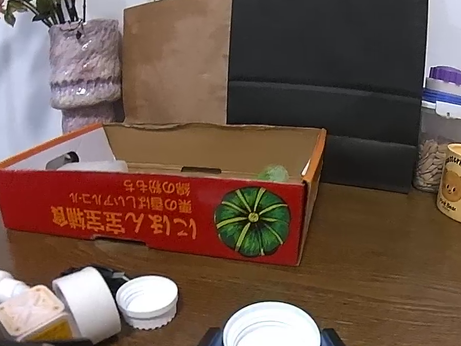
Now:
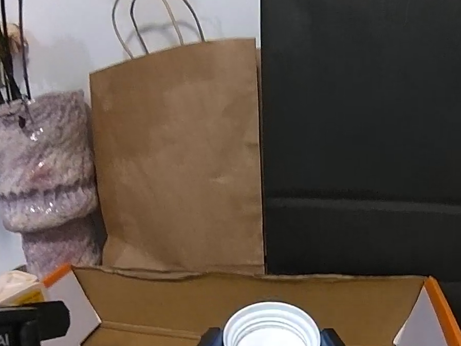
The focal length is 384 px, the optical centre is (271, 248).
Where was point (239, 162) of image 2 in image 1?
[217, 65]
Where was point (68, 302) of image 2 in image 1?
[94, 148]
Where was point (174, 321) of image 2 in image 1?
[165, 159]
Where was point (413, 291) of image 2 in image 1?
[313, 138]
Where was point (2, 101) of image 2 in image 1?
[64, 21]
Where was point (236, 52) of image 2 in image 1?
[222, 0]
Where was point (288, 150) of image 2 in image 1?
[243, 54]
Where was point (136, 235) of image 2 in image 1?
[146, 113]
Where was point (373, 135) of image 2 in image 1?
[292, 46]
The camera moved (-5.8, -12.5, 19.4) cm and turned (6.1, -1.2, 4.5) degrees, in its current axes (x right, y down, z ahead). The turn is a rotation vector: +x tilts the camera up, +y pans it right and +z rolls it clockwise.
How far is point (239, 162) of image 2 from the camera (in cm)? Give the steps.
Match in image 1: (217, 65)
Lens distortion: too large to triangulate
Depth by eye ~ 34.4 cm
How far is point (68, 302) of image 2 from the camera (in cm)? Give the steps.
Match in image 1: (94, 148)
Lens distortion: too large to triangulate
Depth by eye ~ 31.9 cm
